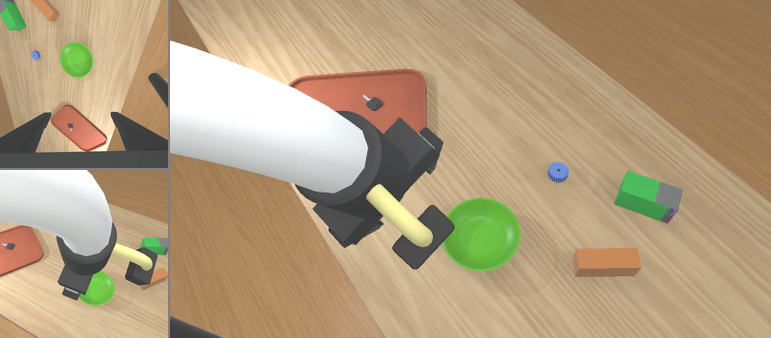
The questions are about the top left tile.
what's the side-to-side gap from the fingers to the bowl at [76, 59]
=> left: 1.6 cm
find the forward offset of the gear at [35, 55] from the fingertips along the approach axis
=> 33.7 cm
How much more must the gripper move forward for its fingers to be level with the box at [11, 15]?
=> 30.4 cm
